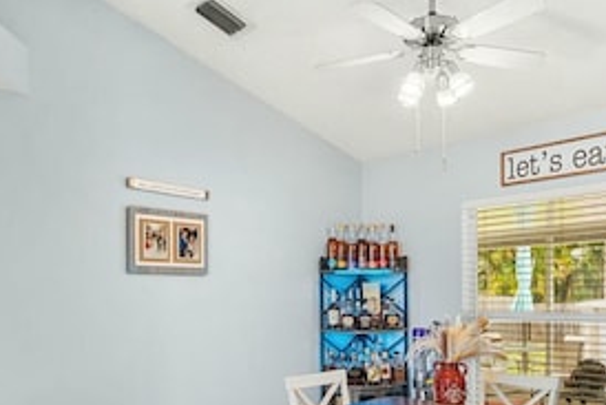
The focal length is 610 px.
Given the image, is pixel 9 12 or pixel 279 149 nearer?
pixel 9 12

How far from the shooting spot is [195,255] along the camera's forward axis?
12.0 feet

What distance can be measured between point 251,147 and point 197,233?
725 millimetres

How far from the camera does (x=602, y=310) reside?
3.41 metres

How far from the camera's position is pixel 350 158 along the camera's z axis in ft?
15.6

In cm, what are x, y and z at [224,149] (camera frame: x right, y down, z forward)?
(-49, -31, 393)

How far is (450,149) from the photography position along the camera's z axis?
14.0 feet

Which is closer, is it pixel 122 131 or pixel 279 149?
pixel 122 131

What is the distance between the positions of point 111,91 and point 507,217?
2.50m

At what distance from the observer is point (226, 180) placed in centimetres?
391

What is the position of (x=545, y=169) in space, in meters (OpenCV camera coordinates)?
(1.45, -0.18, 3.68)

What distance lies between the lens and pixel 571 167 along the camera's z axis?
3.57 meters

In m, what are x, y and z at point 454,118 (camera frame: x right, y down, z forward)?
(0.95, -0.50, 3.91)

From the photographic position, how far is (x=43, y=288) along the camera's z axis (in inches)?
119

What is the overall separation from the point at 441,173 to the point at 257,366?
1811 mm

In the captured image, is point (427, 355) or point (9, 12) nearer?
point (9, 12)

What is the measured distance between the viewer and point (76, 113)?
10.7ft

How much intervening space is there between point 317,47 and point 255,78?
62cm

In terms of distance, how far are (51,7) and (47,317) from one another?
153cm

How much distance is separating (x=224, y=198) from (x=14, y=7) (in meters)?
1.47

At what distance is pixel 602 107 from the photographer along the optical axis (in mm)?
3469
